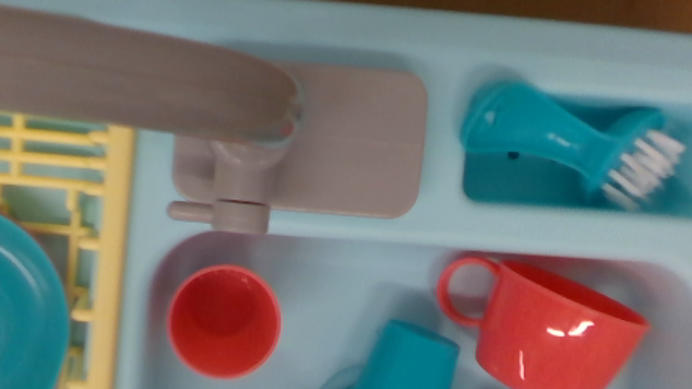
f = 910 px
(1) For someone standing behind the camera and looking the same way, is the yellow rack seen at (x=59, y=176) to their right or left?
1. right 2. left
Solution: 2. left
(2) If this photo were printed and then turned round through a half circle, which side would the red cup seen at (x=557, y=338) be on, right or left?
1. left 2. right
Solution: 1. left
